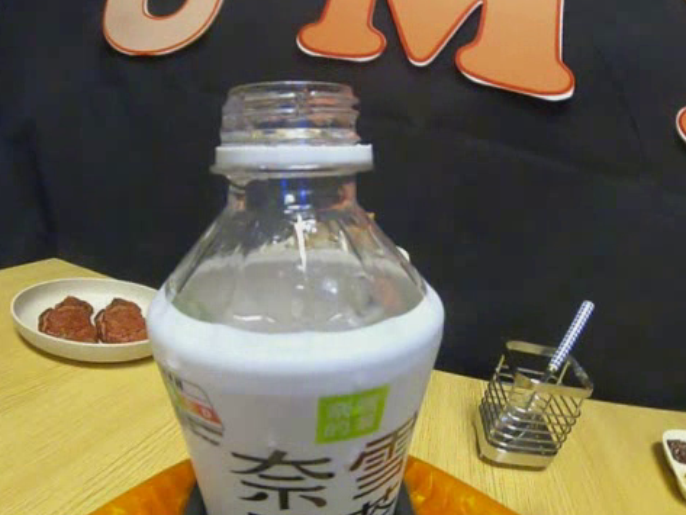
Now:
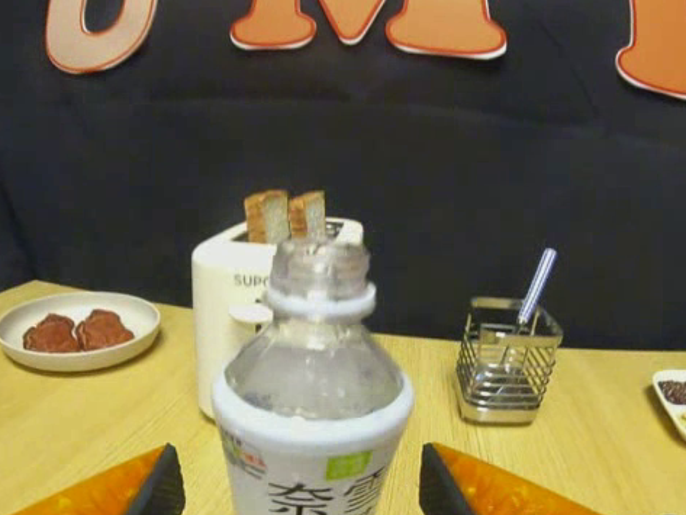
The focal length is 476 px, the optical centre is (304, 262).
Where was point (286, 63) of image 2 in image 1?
[350, 75]
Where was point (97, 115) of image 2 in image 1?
[146, 99]
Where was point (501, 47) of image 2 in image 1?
[568, 90]
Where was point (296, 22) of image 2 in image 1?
[366, 35]
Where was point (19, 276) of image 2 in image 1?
[39, 252]
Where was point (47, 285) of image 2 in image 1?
[68, 265]
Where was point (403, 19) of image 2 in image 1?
[475, 48]
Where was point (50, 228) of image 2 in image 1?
[78, 209]
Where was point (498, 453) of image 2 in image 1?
[509, 494]
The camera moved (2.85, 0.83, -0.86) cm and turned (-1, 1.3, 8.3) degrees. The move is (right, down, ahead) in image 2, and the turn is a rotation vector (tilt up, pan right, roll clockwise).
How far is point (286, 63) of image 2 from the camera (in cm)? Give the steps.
Same point in image 1: (350, 75)
Lens distortion: too large to triangulate
Depth ≈ 51.9 cm
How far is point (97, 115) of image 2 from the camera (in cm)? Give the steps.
Same point in image 1: (146, 99)
Lens distortion: too large to triangulate
Depth ≈ 63.7 cm
